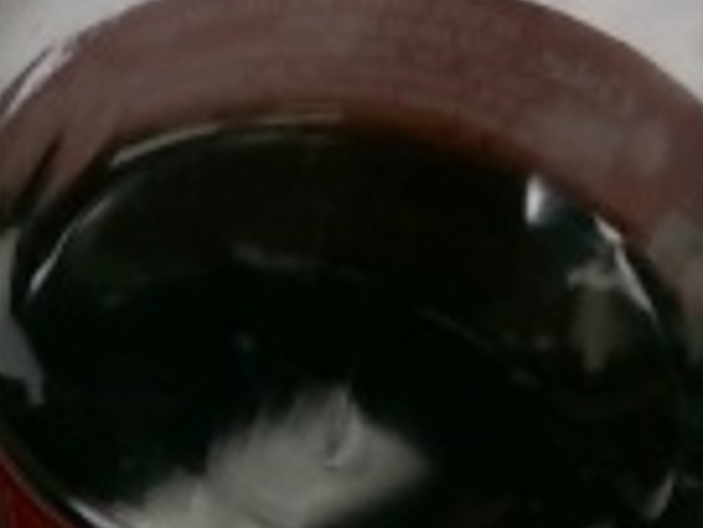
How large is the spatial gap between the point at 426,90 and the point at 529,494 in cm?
2.4

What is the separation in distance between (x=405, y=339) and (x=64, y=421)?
0.070ft

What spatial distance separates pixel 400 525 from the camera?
64 millimetres

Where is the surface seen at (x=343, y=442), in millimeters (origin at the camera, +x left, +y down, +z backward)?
(1, 11, -65)

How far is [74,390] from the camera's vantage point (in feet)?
0.221

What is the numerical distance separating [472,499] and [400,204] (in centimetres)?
1.8

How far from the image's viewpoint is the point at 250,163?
0.220 ft

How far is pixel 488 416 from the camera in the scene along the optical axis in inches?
2.61

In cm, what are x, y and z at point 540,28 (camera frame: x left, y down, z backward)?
(-1.0, -1.3, -6.5)

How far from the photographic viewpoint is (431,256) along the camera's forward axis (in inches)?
2.62

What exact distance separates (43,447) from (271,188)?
0.021 metres

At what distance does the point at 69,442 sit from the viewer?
0.218 ft

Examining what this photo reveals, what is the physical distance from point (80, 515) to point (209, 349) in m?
0.013

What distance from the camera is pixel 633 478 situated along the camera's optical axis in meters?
0.068

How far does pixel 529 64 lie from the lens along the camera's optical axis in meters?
0.065

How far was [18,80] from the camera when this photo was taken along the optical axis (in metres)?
0.072

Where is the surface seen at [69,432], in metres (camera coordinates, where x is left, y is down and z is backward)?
(0.017, 0.010, -0.067)
